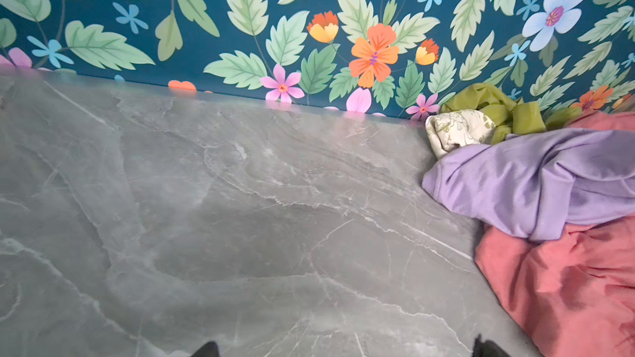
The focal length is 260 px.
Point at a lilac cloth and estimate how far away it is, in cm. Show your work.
Pixel: (534, 182)
Edge pixels: (560, 129), (576, 223)
Span in the image = sqrt((576 - 560)^2 + (223 - 129)^2) = 95 px
Real span ≈ 12.4 cm
Distance from the camera = focal length * real span / span in the image = 260 * 12.4 / 95 = 33.9 cm
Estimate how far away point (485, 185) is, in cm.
34.4
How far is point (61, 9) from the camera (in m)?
0.274
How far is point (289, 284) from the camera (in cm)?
25.0
